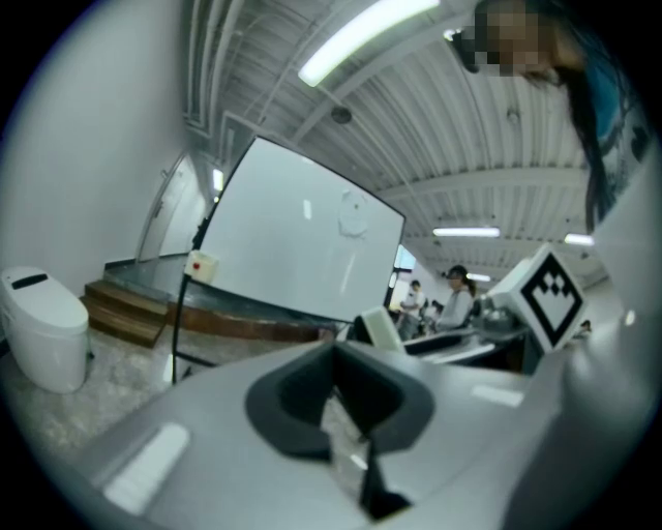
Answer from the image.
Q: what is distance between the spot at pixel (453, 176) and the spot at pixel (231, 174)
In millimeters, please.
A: About 2478 millimeters
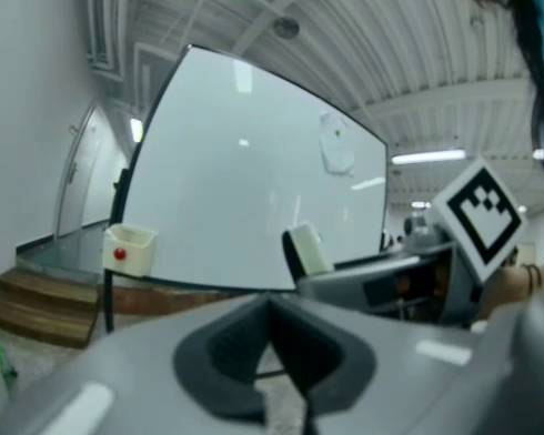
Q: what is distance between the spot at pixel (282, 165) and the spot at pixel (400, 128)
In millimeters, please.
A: About 2696 millimeters
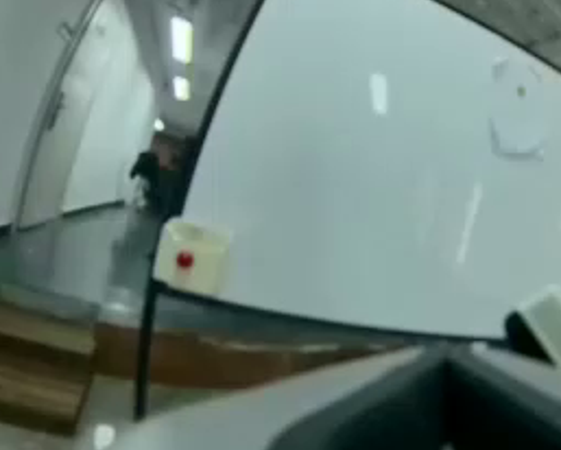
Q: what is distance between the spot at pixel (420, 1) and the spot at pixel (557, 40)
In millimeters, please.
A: About 2087 millimeters
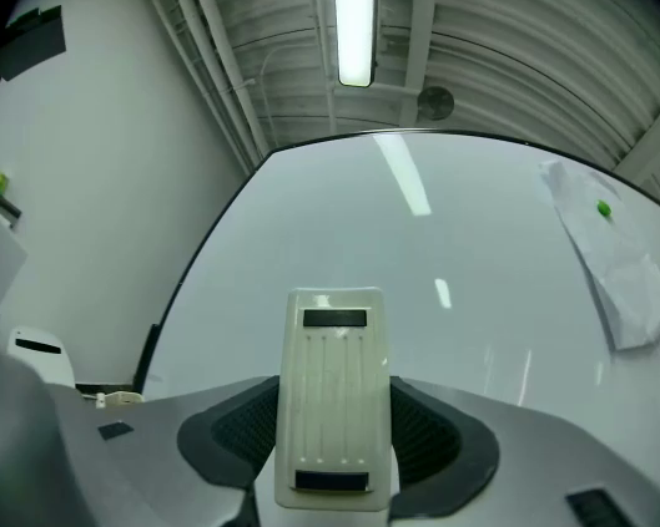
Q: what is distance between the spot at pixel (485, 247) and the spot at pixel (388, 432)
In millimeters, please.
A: About 198 millimeters
